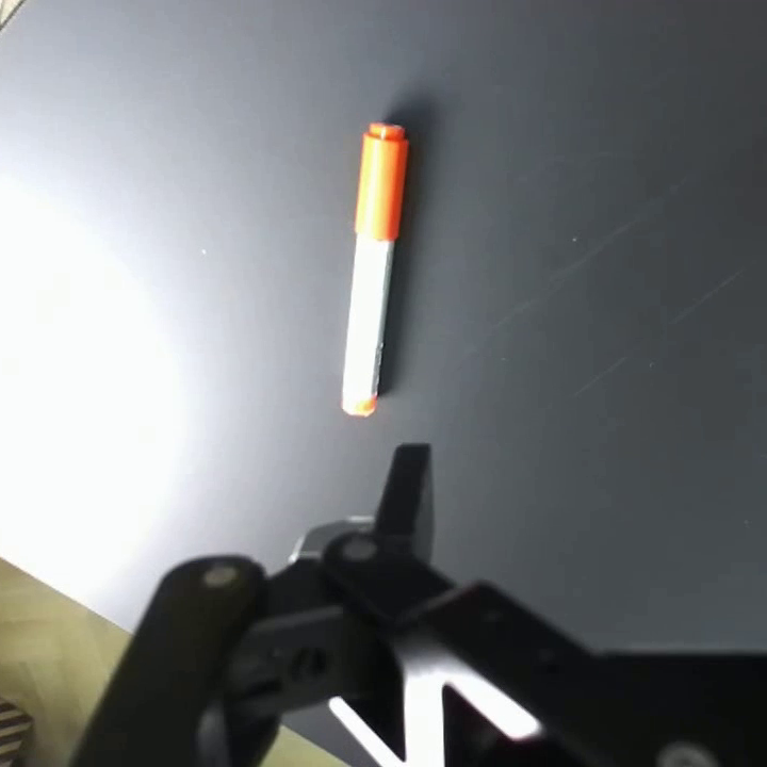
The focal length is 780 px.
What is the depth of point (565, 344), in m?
0.407
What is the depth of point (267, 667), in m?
0.110
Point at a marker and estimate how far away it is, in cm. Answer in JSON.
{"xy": [385, 140], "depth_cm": 33.8}
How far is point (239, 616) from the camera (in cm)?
9.9
